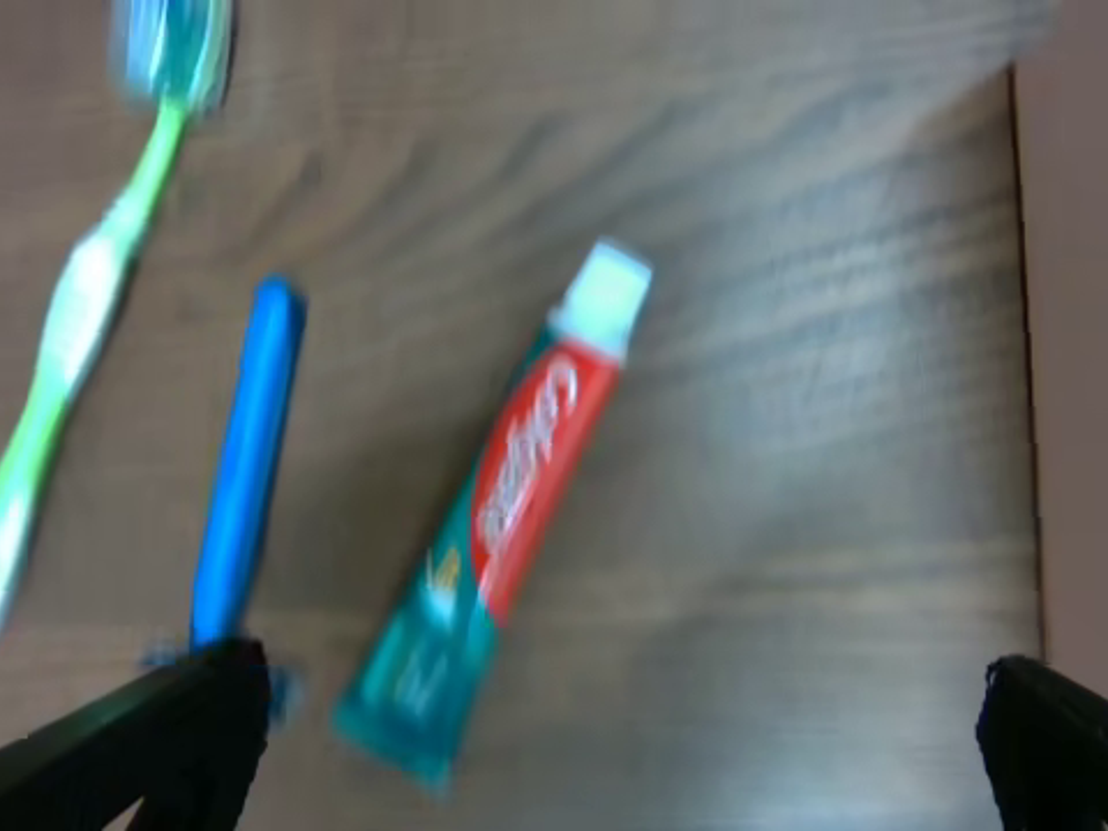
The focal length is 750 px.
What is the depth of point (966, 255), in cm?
19.0
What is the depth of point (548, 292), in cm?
19.6
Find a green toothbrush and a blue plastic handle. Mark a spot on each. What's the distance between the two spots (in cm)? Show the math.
Green toothbrush: at (148, 47), depth ≈ 17.7 cm
Blue plastic handle: at (278, 319), depth ≈ 18.9 cm
Difference in the image plane ≈ 6.8 cm
Depth difference = 18.9 - 17.7 = 1.2 cm
Straight-line distance = sqrt(difference in the image plane^2 + depth difference^2) = sqrt(6.8^2 + 1.2^2) = 6.9 cm
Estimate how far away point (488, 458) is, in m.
0.18
